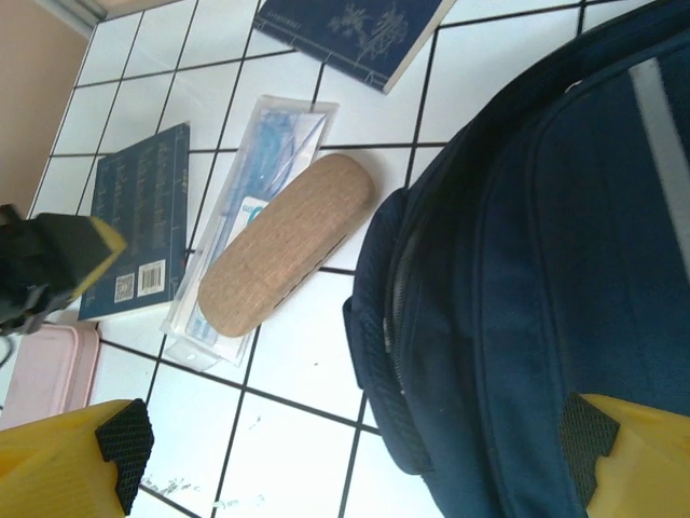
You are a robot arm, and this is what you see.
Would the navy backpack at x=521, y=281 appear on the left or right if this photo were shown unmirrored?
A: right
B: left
A
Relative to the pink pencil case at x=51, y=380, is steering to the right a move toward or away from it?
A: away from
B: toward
A
